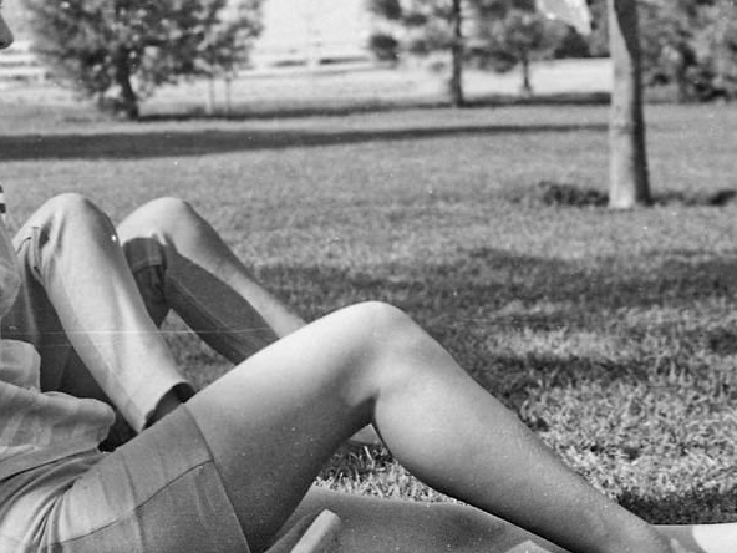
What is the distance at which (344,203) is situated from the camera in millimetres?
5528

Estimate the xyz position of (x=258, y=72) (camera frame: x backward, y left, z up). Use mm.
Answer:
(-3827, 313, 578)

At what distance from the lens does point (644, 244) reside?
4970mm

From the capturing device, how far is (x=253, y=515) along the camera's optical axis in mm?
1436

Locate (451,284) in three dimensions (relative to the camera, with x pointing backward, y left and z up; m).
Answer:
(-4.02, -0.24, -0.02)

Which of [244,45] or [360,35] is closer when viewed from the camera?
[244,45]

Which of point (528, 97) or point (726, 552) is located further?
point (528, 97)

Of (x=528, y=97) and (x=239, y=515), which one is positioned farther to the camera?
(x=528, y=97)

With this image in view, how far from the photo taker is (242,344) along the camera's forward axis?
1.94 m

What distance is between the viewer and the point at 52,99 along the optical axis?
298 centimetres

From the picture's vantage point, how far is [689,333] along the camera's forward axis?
339cm

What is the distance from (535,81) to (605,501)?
19.2 metres

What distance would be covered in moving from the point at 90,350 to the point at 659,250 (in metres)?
3.39

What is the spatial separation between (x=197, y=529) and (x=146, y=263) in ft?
1.95

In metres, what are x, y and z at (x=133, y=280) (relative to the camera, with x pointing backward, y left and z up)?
(-1.80, 0.31, -0.01)

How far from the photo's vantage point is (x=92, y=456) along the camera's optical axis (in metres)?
1.50

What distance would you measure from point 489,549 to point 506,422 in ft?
1.05

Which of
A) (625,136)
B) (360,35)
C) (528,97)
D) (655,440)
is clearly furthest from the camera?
(528,97)

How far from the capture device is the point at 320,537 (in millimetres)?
1337

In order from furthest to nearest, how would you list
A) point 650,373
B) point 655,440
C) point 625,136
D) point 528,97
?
point 528,97
point 625,136
point 650,373
point 655,440

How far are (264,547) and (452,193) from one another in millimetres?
4765

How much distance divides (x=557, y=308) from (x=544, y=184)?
3014 mm

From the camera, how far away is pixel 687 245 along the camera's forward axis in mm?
4973
